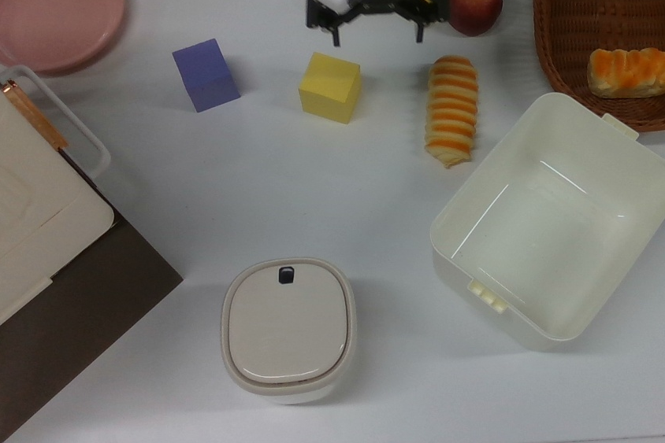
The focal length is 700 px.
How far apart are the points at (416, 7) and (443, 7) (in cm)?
2.9
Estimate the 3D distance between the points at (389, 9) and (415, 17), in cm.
2.8
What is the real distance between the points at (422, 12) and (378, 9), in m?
0.049
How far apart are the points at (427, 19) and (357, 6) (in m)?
0.083
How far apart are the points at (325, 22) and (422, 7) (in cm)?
10.5
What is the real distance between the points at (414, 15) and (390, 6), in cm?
3.2
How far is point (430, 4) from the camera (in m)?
0.747
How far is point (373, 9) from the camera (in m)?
0.719
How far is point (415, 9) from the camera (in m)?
0.727
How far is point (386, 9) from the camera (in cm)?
72.1
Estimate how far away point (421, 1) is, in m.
0.747
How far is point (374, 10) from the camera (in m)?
0.722
